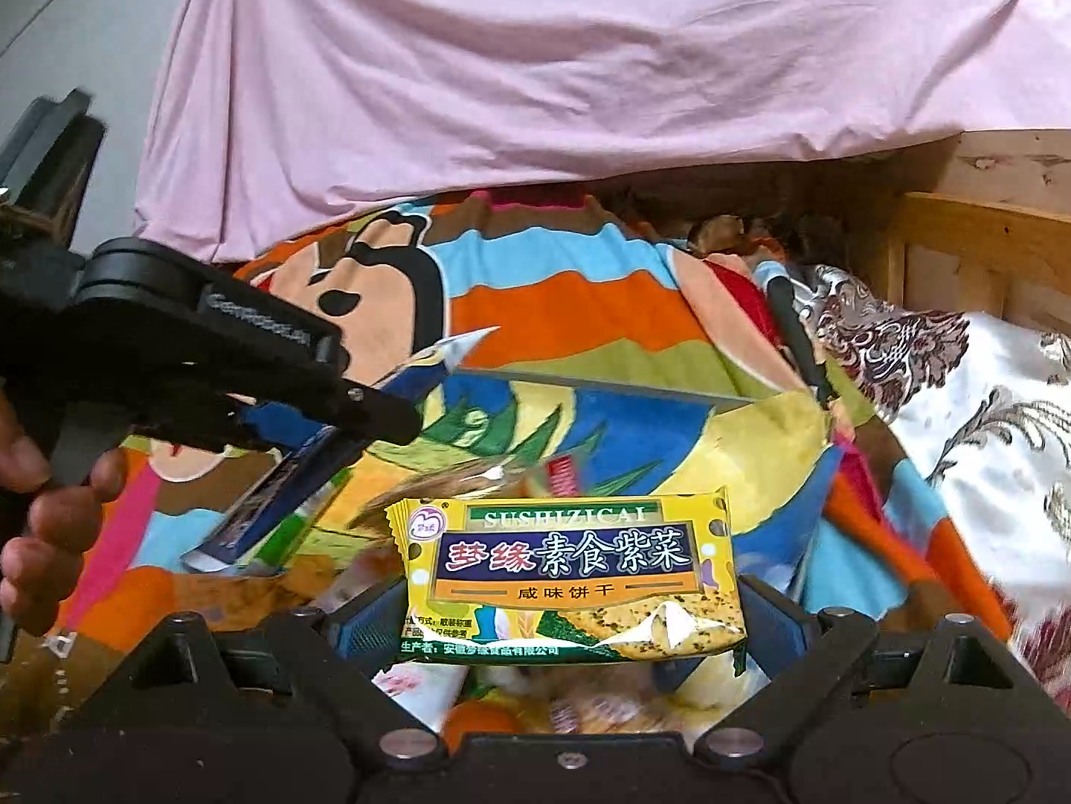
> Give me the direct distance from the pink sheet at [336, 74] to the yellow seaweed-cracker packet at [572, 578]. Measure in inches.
32.8in
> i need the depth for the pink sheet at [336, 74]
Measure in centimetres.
62.3cm
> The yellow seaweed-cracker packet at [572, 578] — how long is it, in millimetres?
80mm
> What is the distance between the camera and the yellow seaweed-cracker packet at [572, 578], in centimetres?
12.9cm
